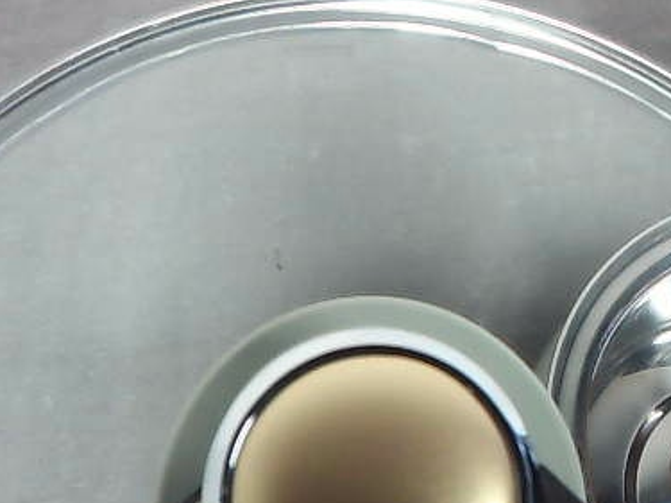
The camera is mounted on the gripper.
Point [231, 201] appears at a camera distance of 54.5 centimeters.
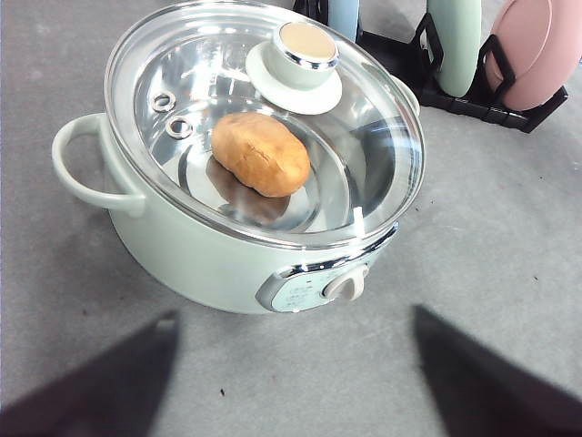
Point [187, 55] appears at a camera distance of 34.7 centimeters.
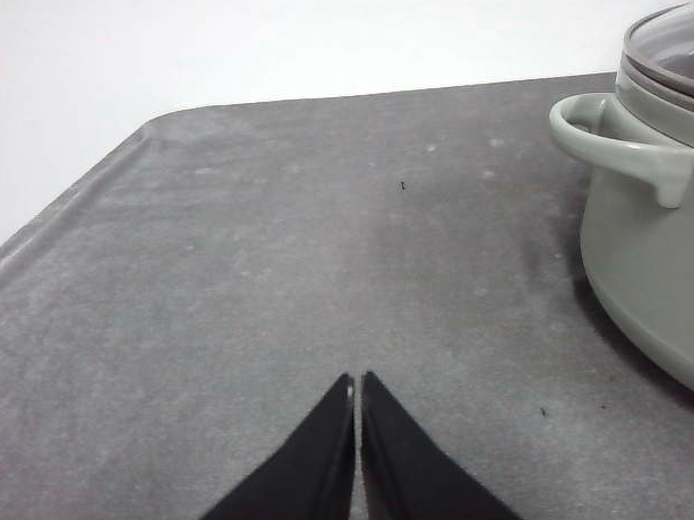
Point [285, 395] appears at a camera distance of 28.1 centimeters.
